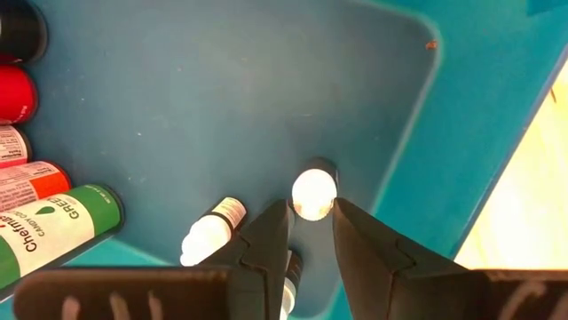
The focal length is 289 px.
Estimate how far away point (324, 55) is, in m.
0.133
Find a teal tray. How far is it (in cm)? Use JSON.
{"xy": [265, 80], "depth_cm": 14.0}
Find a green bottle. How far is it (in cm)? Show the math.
Location: (54, 233)
Edge pixels: (36, 201), (64, 254)
Size in the image = sqrt((64 - 36)^2 + (254 - 201)^2) = 60 px
Physical size: about 2.9 cm
Depth = focal length * physical size / size in the image = 289 * 2.9 / 60 = 14.0 cm
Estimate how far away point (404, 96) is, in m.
0.130
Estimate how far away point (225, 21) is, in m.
0.138
